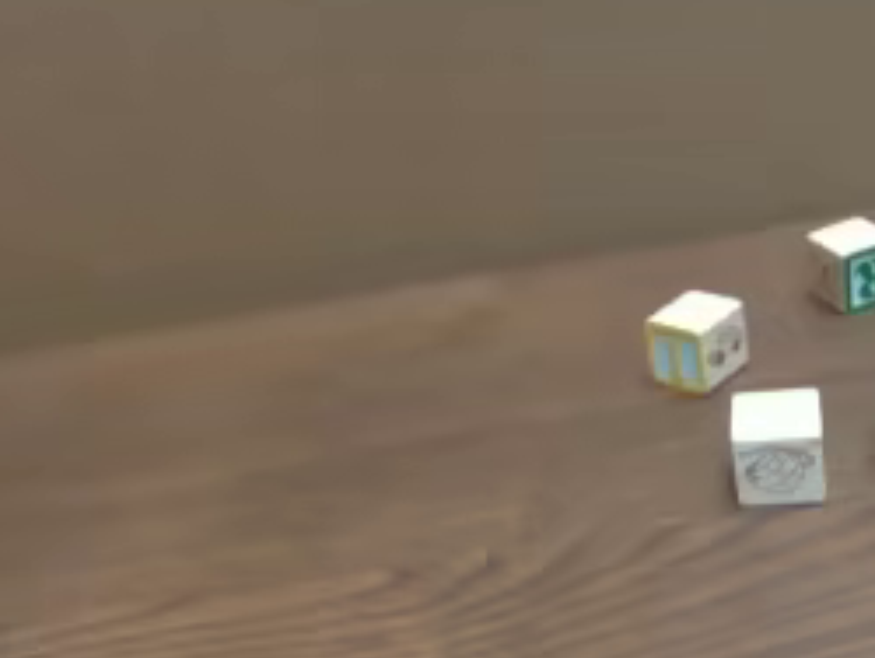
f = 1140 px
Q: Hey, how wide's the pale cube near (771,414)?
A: I'd estimate 2.9 cm.
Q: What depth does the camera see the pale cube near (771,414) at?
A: Estimated at 39.3 cm.
